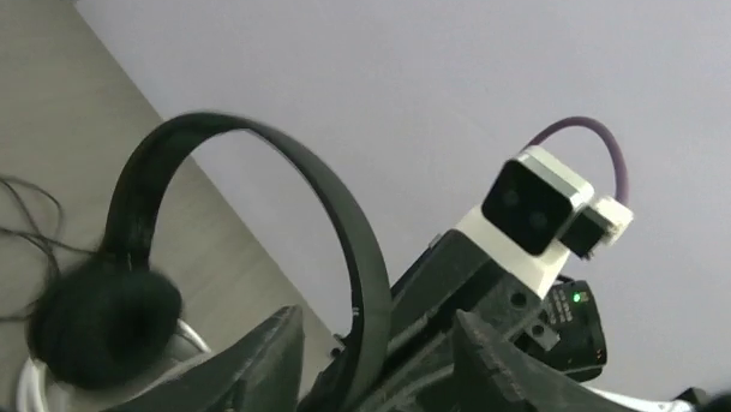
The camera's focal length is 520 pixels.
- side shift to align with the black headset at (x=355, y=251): left 0.7 centimetres
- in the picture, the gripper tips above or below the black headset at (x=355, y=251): below
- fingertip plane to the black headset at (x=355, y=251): 3.3 centimetres
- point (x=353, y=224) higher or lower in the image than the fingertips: higher
